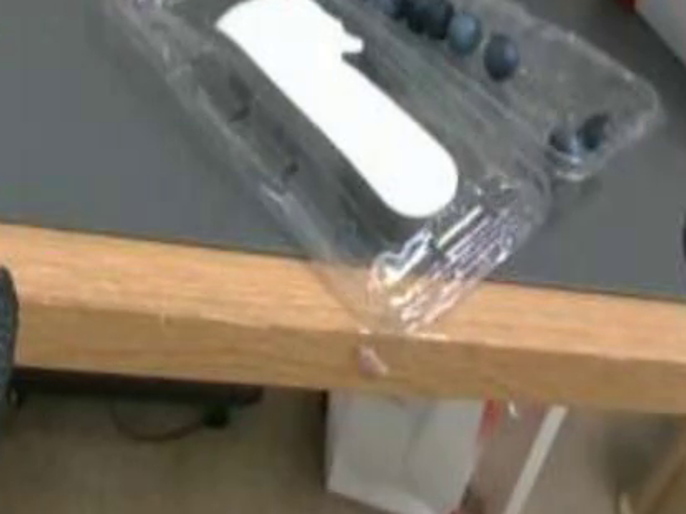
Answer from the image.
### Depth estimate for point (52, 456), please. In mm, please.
1161 millimeters.

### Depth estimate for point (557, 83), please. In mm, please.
431 millimeters.

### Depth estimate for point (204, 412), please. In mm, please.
1306 millimeters.

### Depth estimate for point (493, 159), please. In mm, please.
334 millimeters.

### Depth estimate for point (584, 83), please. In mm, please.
424 millimeters.

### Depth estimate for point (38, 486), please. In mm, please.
1121 millimeters.

